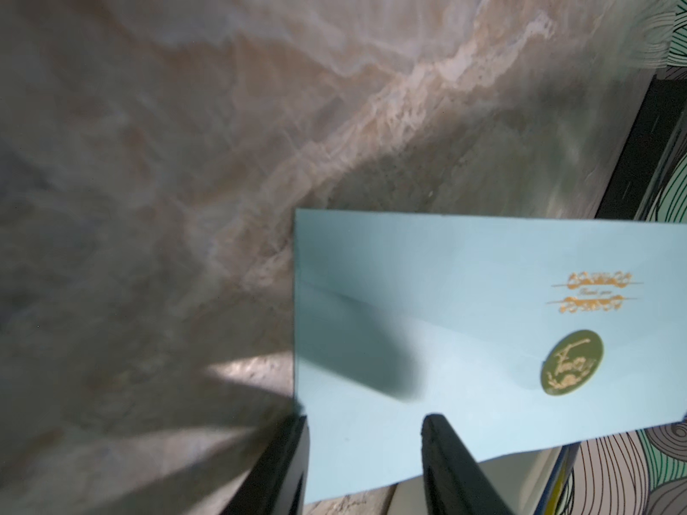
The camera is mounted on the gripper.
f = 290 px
Input: How much deeper does the point at 560,379 sit in the image than the point at 420,150?
Output: 3.6 centimetres
Input: Estimate the camera's range to the point at 293,223.
Output: 7.4 centimetres
Input: What distance is the point at 268,431 from the camera at?
Output: 9.0 centimetres
Input: how far away is the point at 118,464 from the camera in this shot
Output: 6.4 centimetres
